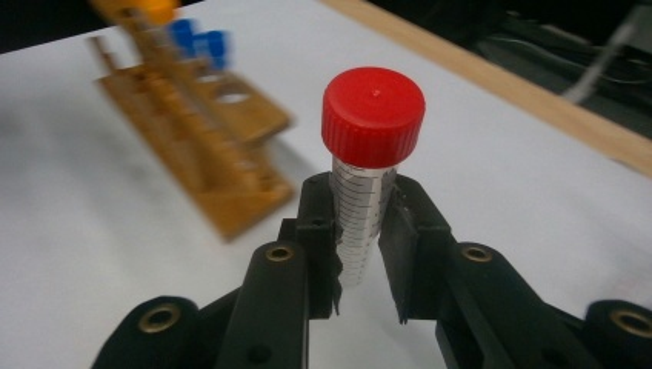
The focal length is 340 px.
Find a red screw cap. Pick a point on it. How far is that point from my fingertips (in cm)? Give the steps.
Where the fingertips would meet: pixel (351, 203), depth ≈ 11.2 cm
Red screw cap: pixel (374, 103), depth ≈ 5.6 cm
Ahead = object depth - fingertip depth = 5.6 - 11.2 = -5.6 cm
Right of the fingertips ≈ -0.1 cm
Down from the fingertips ≈ -2.0 cm
Total distance = sqrt(ahead^2 + right^2 + down^2) = sqrt((-5.6)^2 + (-0.1)^2 + (-2.0)^2) = 5.9 cm
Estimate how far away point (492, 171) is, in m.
0.305
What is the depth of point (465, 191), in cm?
28.9
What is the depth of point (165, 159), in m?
0.276
